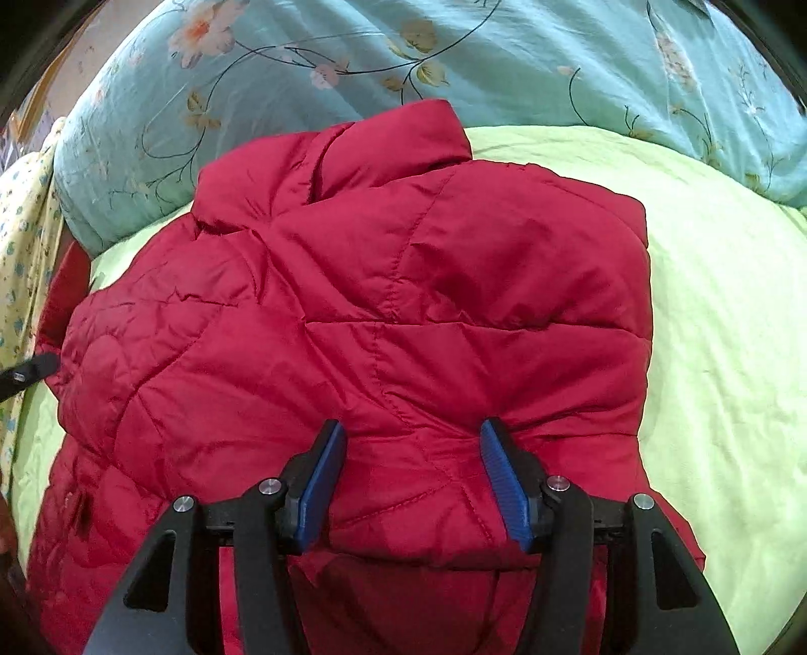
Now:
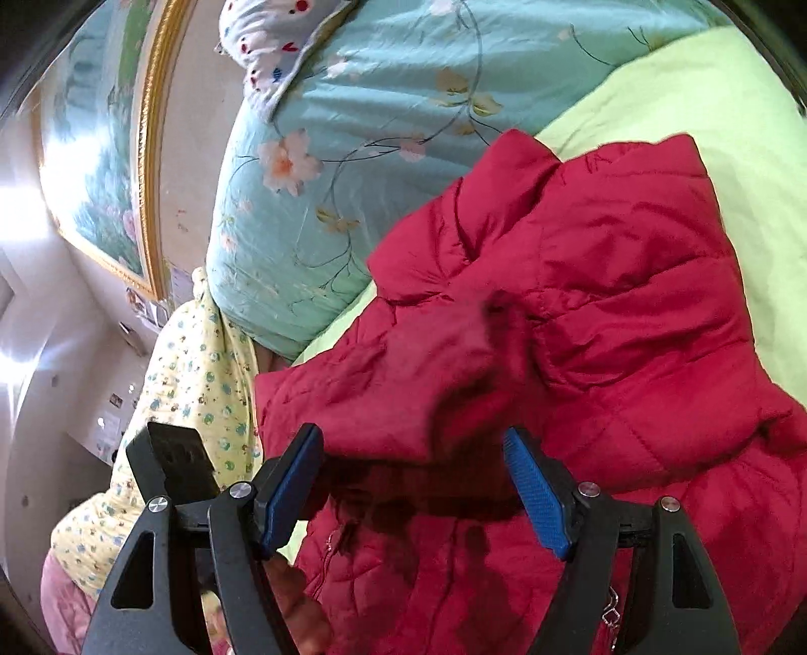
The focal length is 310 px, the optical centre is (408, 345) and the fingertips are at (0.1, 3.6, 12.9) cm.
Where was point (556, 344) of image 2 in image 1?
[391, 356]
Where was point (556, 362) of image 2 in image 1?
[384, 377]
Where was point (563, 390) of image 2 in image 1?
[379, 417]
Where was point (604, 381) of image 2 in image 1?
[440, 427]
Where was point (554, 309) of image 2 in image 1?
[405, 312]
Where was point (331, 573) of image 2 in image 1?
[70, 549]
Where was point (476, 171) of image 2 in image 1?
[374, 121]
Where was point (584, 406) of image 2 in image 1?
[401, 448]
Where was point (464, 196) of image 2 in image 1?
[344, 139]
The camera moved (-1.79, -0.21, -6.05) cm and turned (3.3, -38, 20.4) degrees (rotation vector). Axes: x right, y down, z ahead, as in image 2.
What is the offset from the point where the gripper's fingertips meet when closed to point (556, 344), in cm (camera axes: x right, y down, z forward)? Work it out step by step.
Match in image 1: (391, 356)
Lens distortion: too large to triangulate
Depth ≈ 15.4 cm
Right of the camera ≈ 8.0 cm
Down from the camera ≈ 0.0 cm
From the fingertips = (right, down, depth) - fingertips = (8.0, 0.0, 15.4) - (0.1, 3.6, 12.9) = (7.9, -3.6, 2.5) cm
Between the fingers? no
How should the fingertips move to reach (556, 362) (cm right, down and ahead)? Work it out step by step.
Match in image 1: (384, 377)
Lens distortion: too large to triangulate
Depth ≈ 15.5 cm
Right of the camera ≈ 8.1 cm
Down from the camera ≈ 0.9 cm
From the fingertips = (right, down, depth) - fingertips = (8.1, 0.9, 15.5) - (0.1, 3.6, 12.9) = (8.0, -2.7, 2.6) cm
Between the fingers? no
